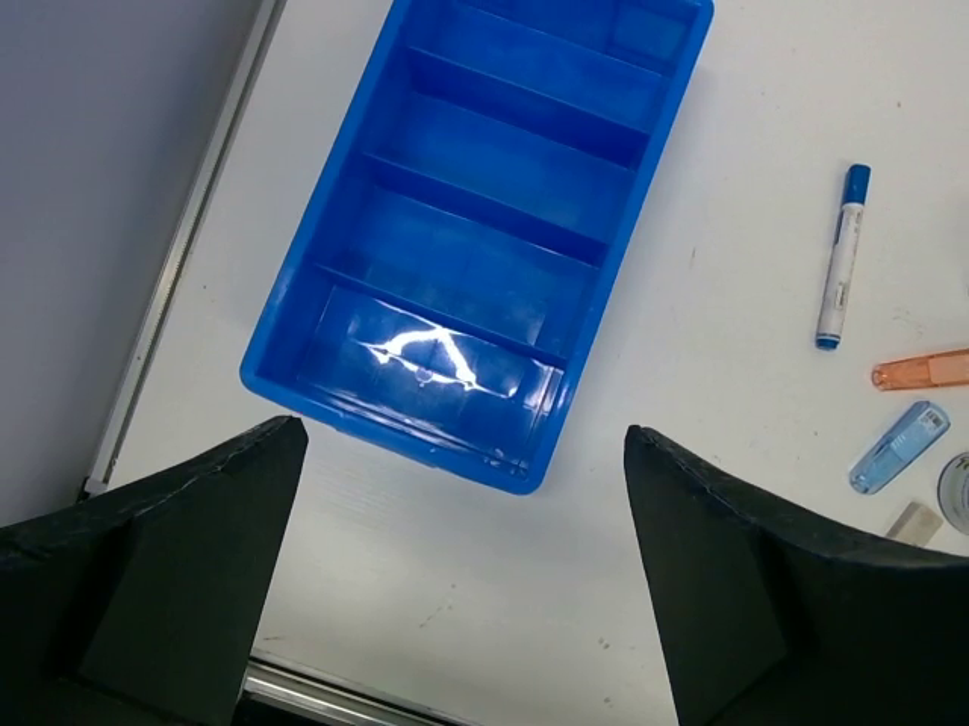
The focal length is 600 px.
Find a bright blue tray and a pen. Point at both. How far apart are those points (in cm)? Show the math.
Bright blue tray: pixel (429, 324), depth ≈ 44.9 cm
Pen: pixel (859, 174), depth ≈ 44.9 cm
Difference across the image ≈ 34.7 cm
Depth difference = 44.9 - 44.9 = 0.0 cm
Straight-line distance = √(difference across the image² + depth difference²) = √(34.7² + 0.0²) = 34.7 cm
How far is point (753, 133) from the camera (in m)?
0.463
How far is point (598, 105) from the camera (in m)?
0.460
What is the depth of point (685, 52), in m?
0.394
